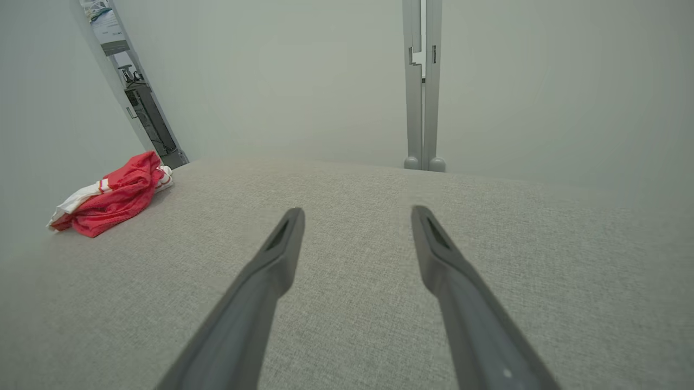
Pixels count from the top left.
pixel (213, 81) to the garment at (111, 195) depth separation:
492 millimeters
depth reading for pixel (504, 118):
578 millimeters
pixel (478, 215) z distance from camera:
277 millimeters
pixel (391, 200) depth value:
320 millimeters
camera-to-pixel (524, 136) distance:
580 millimeters
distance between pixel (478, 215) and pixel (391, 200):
94 millimeters
